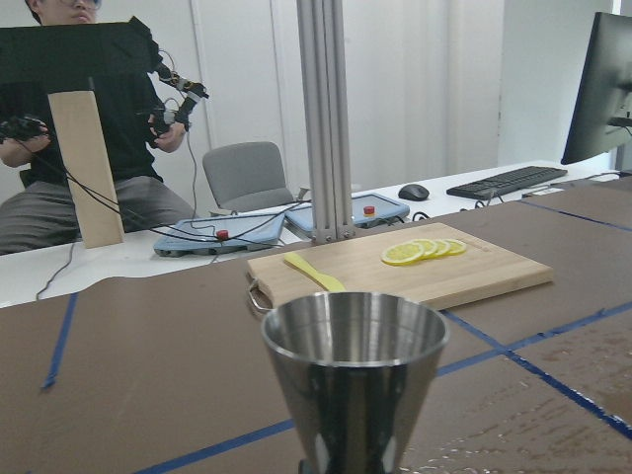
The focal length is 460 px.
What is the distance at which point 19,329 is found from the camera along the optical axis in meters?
0.55

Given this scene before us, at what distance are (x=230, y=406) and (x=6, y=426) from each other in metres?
0.19

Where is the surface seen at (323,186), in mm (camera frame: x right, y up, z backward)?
(10, 81, -694)

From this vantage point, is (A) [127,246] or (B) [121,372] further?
(A) [127,246]

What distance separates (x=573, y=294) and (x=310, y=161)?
1.280ft

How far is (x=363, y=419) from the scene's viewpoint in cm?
10.6

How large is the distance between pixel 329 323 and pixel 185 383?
320 millimetres

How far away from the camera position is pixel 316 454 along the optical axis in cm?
11.7

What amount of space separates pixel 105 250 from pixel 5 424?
0.73 meters

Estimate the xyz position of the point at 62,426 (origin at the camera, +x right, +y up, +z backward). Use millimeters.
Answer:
(-211, -155, -380)

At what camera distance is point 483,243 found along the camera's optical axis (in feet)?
2.07

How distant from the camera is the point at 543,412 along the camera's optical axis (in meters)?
0.35

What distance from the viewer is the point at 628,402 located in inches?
13.73

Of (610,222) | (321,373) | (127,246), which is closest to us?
(321,373)

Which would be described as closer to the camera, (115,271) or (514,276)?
(514,276)

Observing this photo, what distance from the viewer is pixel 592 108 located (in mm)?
973

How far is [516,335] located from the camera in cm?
44.8

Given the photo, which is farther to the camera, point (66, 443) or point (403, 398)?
point (66, 443)

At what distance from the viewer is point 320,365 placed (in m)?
0.10

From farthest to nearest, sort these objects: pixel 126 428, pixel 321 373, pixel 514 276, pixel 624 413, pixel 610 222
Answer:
1. pixel 610 222
2. pixel 514 276
3. pixel 126 428
4. pixel 624 413
5. pixel 321 373

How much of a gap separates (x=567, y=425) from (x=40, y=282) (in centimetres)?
95.5

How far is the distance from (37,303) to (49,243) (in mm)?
588

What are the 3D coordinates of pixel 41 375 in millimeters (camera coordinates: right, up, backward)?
(-271, -135, -452)
